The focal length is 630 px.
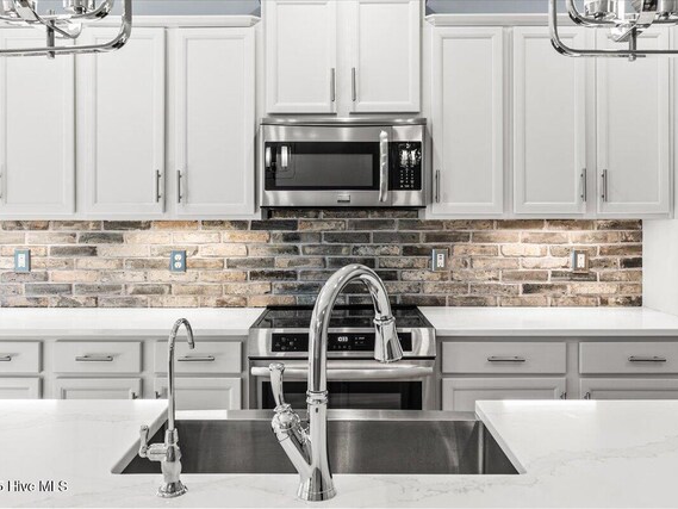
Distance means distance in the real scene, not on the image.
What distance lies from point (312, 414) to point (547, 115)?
2.41m

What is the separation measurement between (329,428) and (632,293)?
2401 millimetres

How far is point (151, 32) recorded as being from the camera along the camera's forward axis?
294 centimetres

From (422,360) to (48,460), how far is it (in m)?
1.74

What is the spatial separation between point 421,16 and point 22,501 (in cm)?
264

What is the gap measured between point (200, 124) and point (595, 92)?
6.07ft

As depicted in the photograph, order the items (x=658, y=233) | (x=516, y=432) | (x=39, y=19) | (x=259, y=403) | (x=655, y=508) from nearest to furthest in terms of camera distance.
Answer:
1. (x=655, y=508)
2. (x=39, y=19)
3. (x=516, y=432)
4. (x=259, y=403)
5. (x=658, y=233)

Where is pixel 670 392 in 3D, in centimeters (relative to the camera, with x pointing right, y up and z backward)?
(141, -59, -268)

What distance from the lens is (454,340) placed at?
2.68m

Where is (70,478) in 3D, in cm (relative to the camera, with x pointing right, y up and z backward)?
(-45, -38, -106)

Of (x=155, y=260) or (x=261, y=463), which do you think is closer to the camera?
(x=261, y=463)

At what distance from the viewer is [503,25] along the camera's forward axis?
2.95m

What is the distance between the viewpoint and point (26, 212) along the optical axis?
9.71 ft

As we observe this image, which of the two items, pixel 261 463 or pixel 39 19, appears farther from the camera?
pixel 261 463

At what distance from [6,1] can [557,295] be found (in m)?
2.88

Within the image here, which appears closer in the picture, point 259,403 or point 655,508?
point 655,508

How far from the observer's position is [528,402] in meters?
1.53

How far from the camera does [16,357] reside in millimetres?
2668

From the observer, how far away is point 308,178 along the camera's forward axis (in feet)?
9.51

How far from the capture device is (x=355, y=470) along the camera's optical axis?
147 centimetres

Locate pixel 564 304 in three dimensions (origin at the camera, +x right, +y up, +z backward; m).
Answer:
(1.18, -0.26, -3.30)

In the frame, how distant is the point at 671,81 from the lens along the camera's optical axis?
2.93 meters

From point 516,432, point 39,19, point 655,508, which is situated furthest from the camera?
point 516,432
